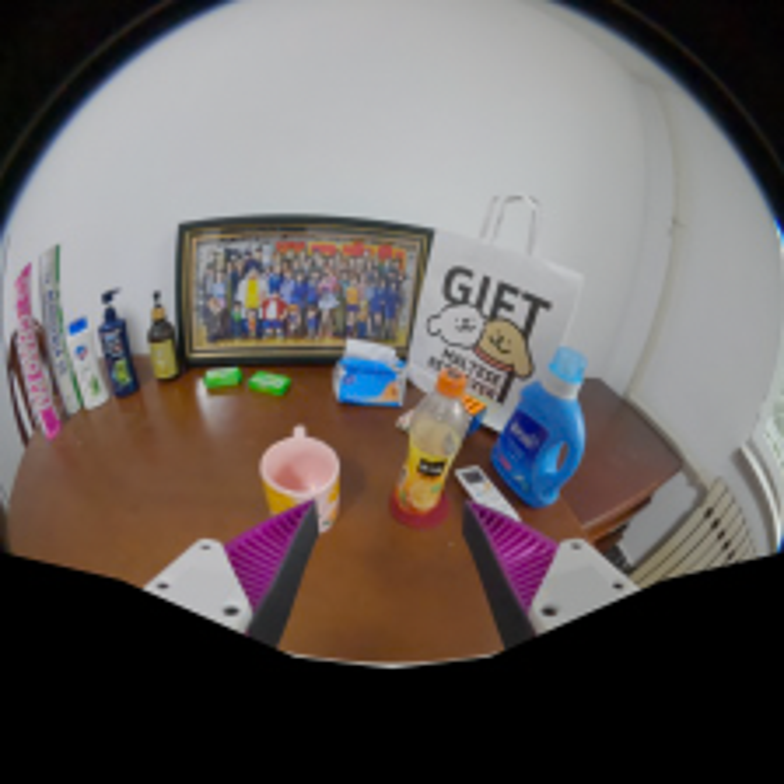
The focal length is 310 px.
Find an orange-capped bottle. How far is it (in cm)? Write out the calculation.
Location: (439, 421)
Opposite edges: (409, 441), (457, 453)
Size in the image = sqrt((457 - 409)^2 + (453 - 441)^2) = 49 px
Physical size: about 5.6 cm
Depth = focal length * physical size / size in the image = 310 * 5.6 / 49 = 35.4 cm
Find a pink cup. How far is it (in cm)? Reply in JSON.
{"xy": [299, 470], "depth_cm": 39.7}
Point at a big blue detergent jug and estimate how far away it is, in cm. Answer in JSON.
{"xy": [547, 421], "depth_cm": 40.2}
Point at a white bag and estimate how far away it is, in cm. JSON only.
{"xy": [498, 316], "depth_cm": 52.8}
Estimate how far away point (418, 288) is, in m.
0.74
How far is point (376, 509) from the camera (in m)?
0.41
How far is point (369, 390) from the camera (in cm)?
61.3
